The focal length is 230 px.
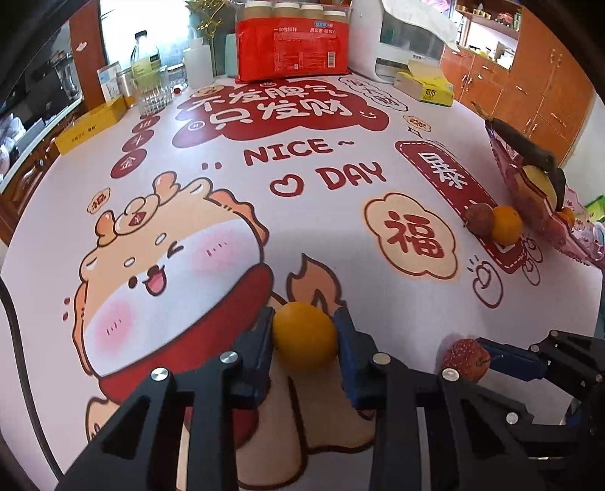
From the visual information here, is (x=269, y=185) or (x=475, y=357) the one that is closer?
(x=475, y=357)

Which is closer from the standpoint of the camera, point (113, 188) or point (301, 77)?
point (113, 188)

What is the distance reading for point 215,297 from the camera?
0.441 feet

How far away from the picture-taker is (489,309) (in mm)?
135

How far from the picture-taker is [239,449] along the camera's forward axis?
0.087m

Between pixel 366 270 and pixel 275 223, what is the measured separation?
0.073 metres

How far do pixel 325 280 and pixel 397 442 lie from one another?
109mm

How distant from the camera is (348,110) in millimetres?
302

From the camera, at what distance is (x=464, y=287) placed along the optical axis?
145 millimetres

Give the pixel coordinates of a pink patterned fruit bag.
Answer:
(537, 204)

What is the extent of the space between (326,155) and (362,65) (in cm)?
45.1

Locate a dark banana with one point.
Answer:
(526, 144)

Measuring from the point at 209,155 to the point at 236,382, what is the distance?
0.224 m

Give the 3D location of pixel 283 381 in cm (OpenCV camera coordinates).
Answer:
(-0.9, 6.6, 11.0)

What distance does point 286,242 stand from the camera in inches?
6.26

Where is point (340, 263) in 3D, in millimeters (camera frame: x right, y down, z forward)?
(26, 5, 152)

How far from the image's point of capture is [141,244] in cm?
15.2

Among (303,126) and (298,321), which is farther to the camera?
(303,126)

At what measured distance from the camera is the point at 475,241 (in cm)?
17.1
